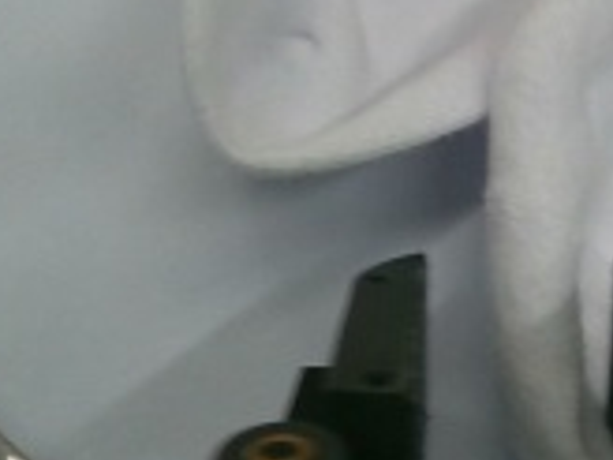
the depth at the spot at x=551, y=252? I'd estimate 9 centimeters.
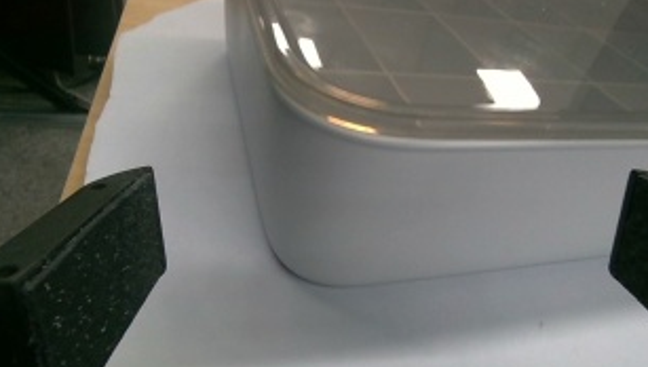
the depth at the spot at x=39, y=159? I'd estimate 114 centimeters.
